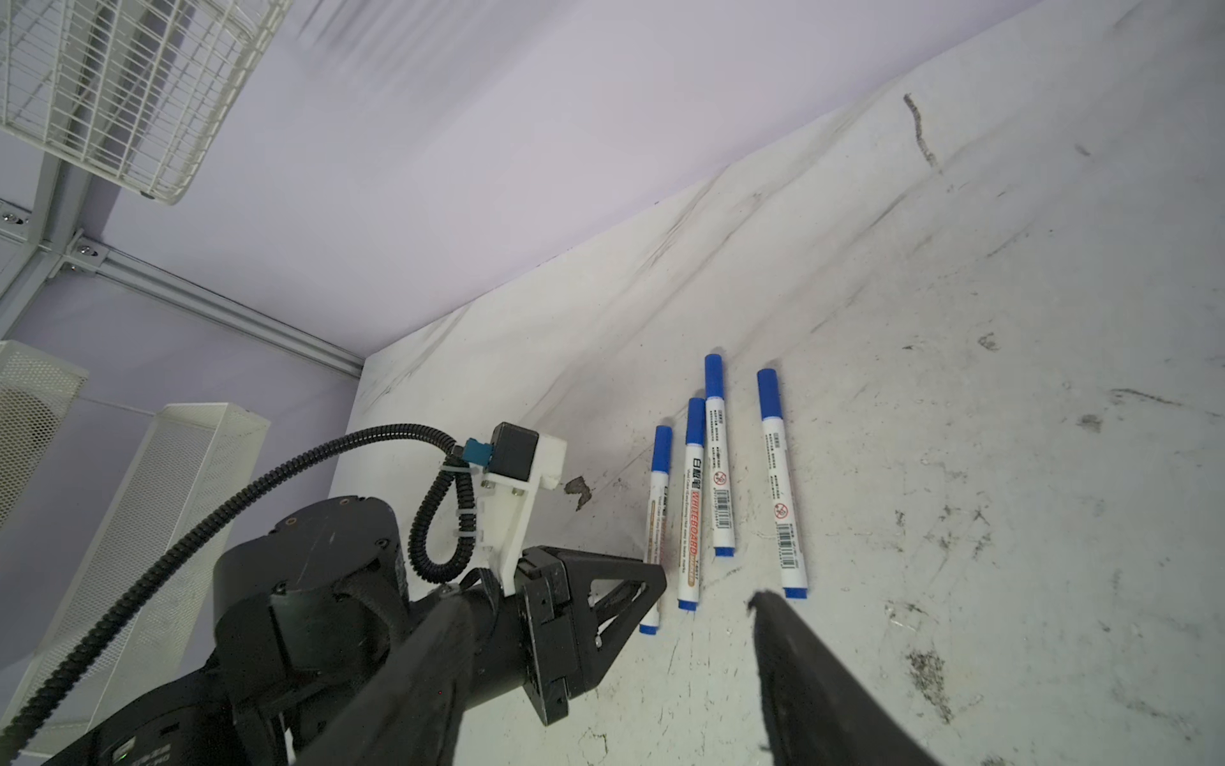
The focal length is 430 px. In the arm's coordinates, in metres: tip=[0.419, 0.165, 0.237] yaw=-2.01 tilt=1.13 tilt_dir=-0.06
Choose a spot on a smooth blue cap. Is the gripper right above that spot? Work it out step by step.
Smooth blue cap: at (767, 378)
Spot straight below the gripper: (835, 630)
Offset right in the picture ≈ -0.003 m
Offset up in the picture ≈ 0.145 m
Picture right, in the arm's axes = (cos(yaw), sin(yaw)) = (cos(-2.01), sin(-2.01)) = (-0.425, -0.905)
Picture up, in the arm's axes = (-sin(yaw), cos(yaw)) = (0.905, -0.425)
Move = offset right × picture right + offset up × picture up = -0.003 × (-0.425, -0.905) + 0.145 × (0.905, -0.425) = (0.133, -0.059) m
Target = tip + move = (0.419, 0.165) + (0.133, -0.059) = (0.552, 0.106) m
Length of the move = √(0.133² + (-0.059)²) = 0.145 m
Lined up (within 0.02 m)? 0.145 ≥ 0.02, so no
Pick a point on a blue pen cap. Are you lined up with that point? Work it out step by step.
Blue pen cap: at (661, 458)
Spot straight below the gripper: (835, 630)
Offset right in the picture ≈ -0.095 m
Offset up in the picture ≈ 0.112 m
Picture right, in the arm's axes = (cos(yaw), sin(yaw)) = (cos(-2.01), sin(-2.01)) = (-0.425, -0.905)
Picture up, in the arm's axes = (-sin(yaw), cos(yaw)) = (0.905, -0.425)
Move = offset right × picture right + offset up × picture up = -0.095 × (-0.425, -0.905) + 0.112 × (0.905, -0.425) = (0.142, 0.038) m
Target = tip + move = (0.419, 0.165) + (0.142, 0.038) = (0.561, 0.203) m
Length of the move = √(0.142² + 0.038²) = 0.147 m
Lined up (within 0.02 m)? 0.147 ≥ 0.02, so no
